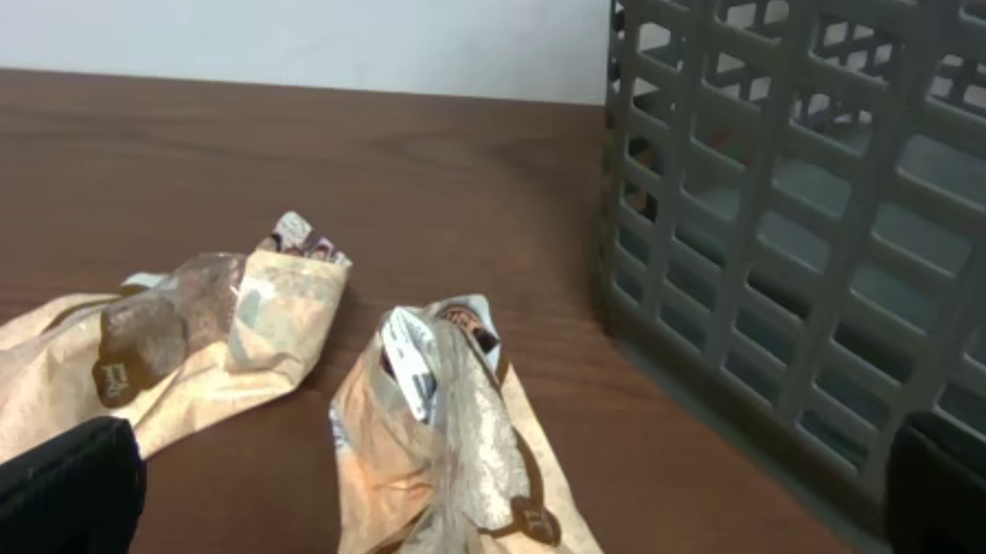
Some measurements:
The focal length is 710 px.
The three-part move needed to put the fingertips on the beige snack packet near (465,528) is 0.4 centimeters left, 13.0 centimeters down and 9.7 centimeters forward.
